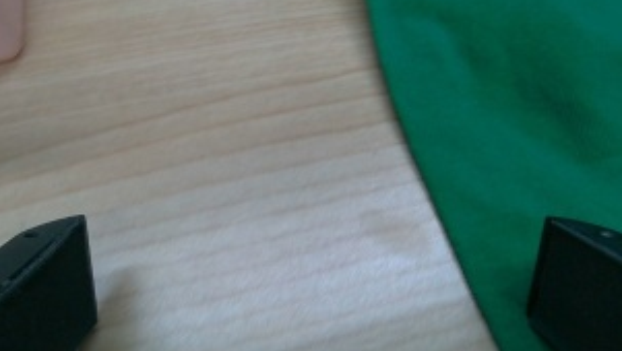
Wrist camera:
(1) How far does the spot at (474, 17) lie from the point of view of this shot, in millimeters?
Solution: The depth is 141 mm.
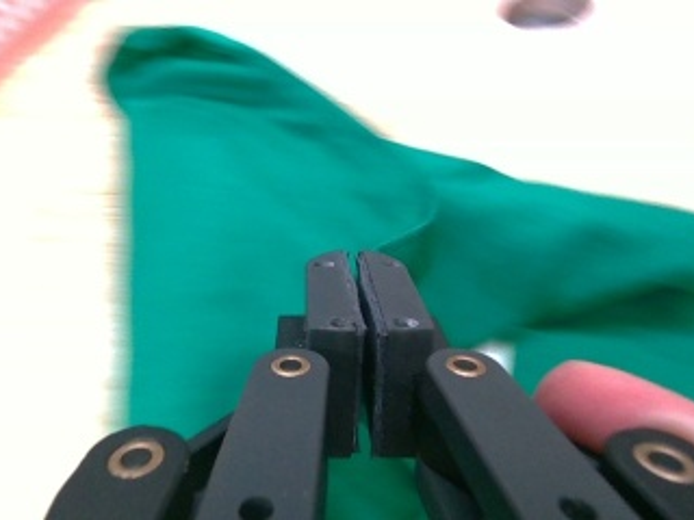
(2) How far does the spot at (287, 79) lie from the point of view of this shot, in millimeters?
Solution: The depth is 250 mm.
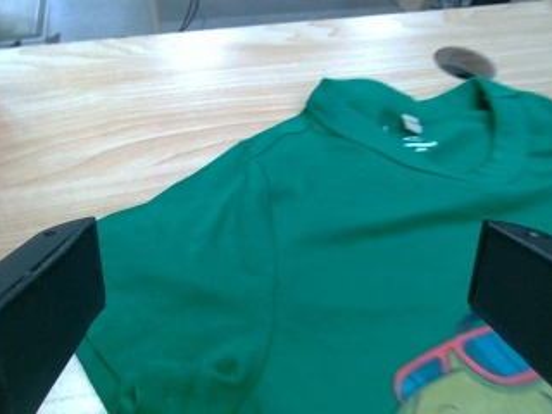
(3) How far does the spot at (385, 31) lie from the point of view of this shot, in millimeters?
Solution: The depth is 333 mm.
